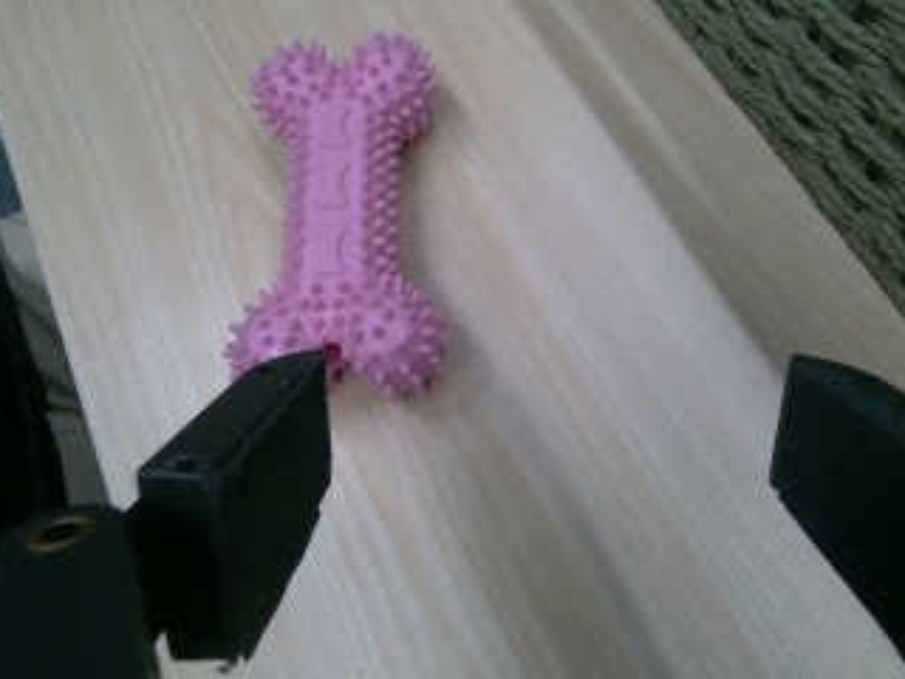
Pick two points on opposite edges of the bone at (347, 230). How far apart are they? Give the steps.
Real size ≈ 10.6 cm
Edges: (332, 377), (367, 39)
Size in the image = √((367 − 332)² + (377 − 39)²) = 340 px
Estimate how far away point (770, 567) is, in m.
0.157
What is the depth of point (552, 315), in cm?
18.5
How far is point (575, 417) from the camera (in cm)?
17.4
